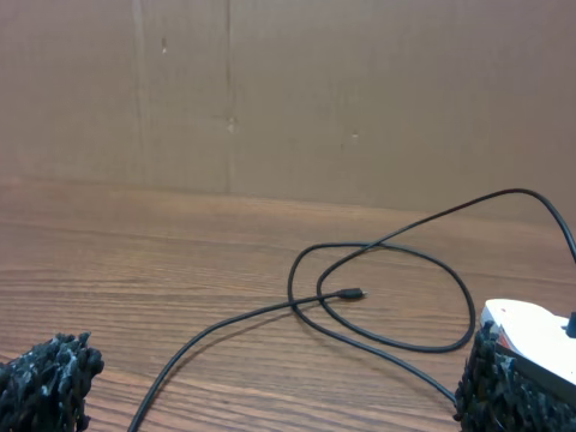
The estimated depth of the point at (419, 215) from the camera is 610 mm.
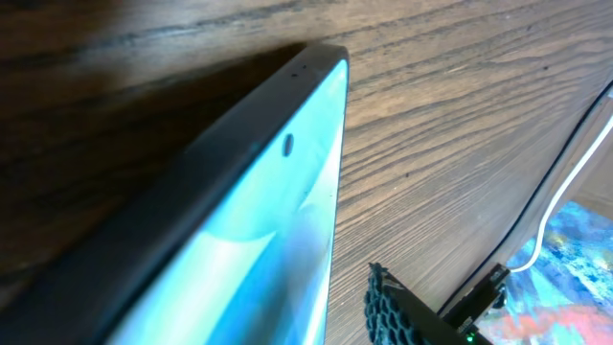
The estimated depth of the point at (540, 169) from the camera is 314 mm.
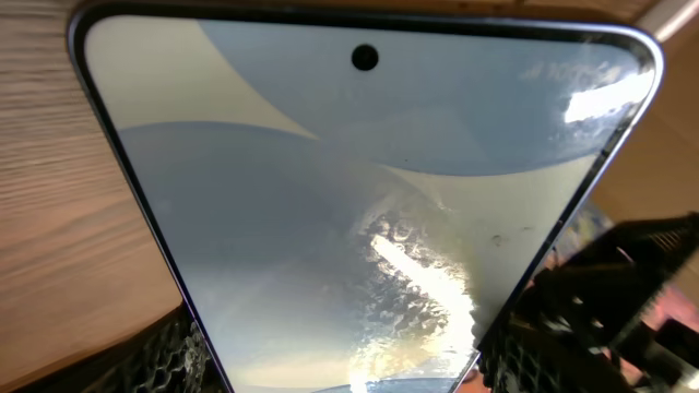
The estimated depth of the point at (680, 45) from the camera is 639 mm.
